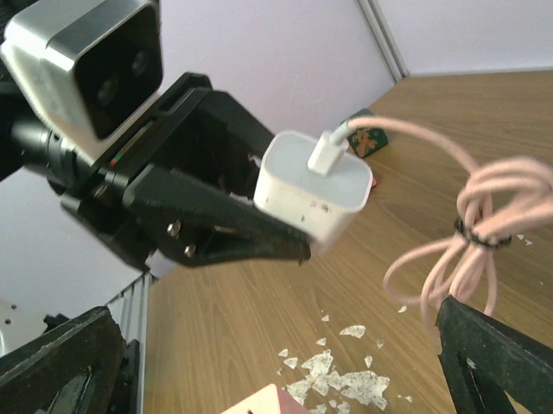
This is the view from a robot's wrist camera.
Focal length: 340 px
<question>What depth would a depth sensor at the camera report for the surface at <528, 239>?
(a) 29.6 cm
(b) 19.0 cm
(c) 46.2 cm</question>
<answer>a</answer>
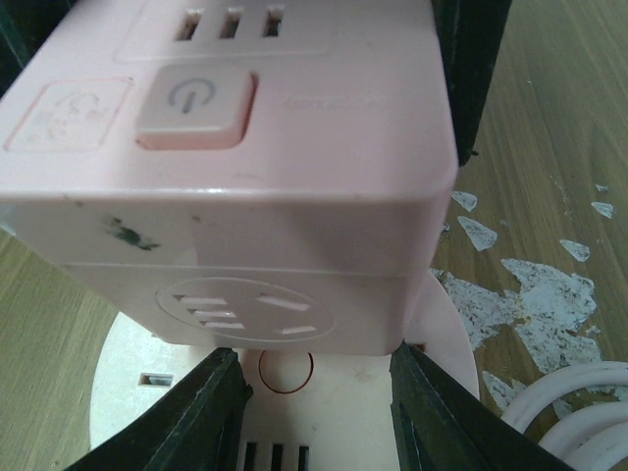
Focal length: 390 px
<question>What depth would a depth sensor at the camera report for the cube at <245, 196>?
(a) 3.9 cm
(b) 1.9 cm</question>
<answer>a</answer>
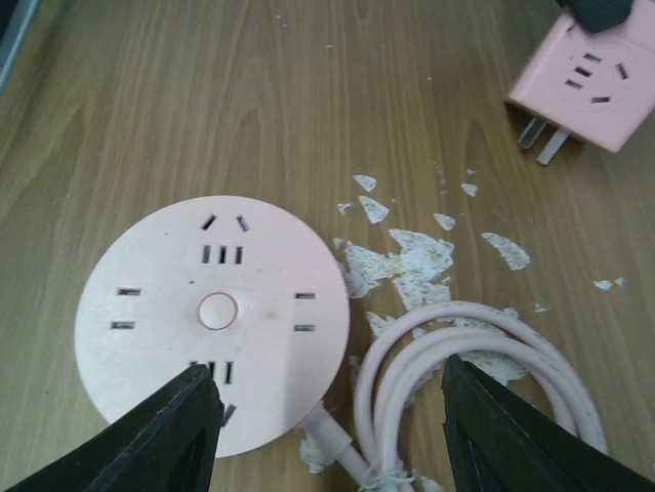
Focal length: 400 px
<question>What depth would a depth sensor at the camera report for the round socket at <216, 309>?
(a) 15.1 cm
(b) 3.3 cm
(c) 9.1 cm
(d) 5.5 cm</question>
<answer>a</answer>
